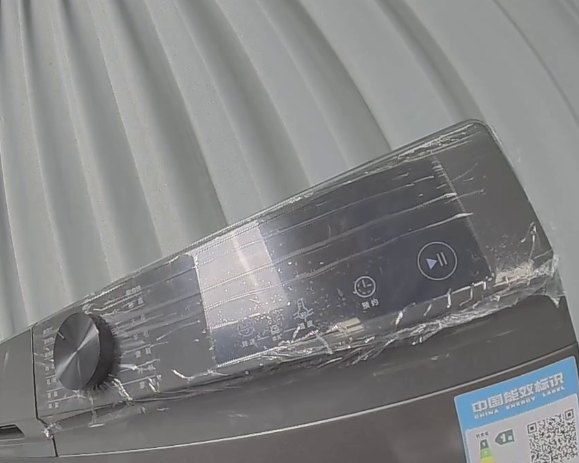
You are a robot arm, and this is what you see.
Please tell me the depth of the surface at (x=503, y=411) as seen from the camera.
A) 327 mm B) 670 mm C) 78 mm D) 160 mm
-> D) 160 mm
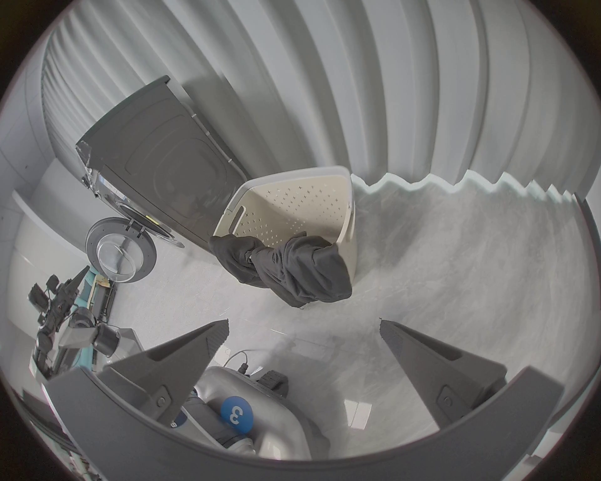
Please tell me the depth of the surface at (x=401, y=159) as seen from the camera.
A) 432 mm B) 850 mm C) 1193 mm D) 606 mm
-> D) 606 mm
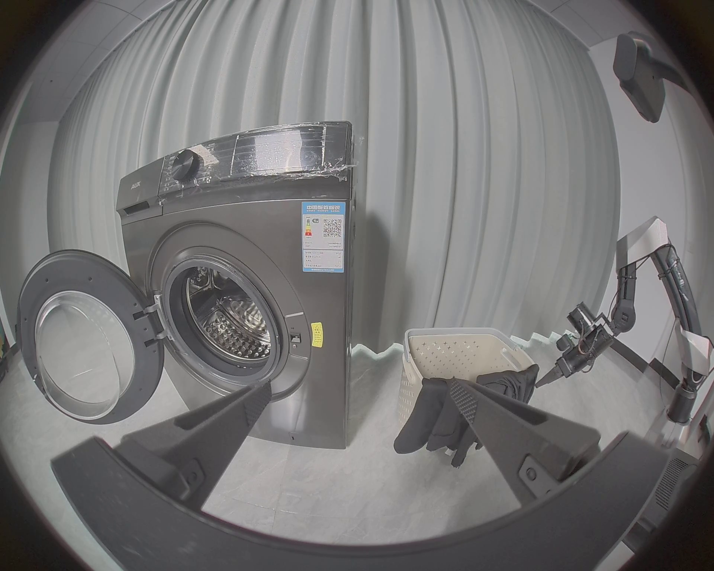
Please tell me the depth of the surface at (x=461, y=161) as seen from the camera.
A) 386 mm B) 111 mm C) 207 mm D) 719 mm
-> D) 719 mm
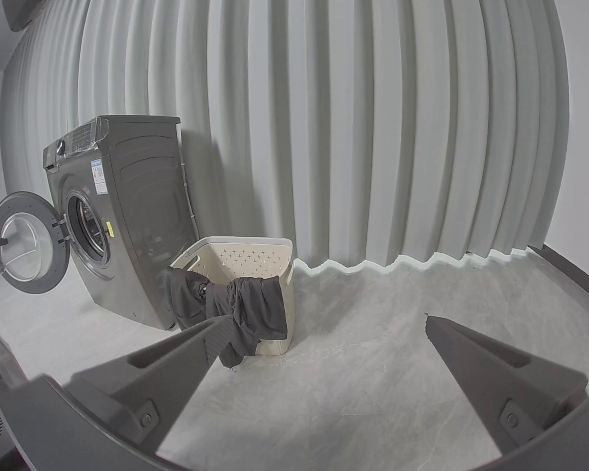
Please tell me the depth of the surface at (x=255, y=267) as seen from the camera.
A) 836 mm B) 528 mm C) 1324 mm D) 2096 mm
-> A) 836 mm
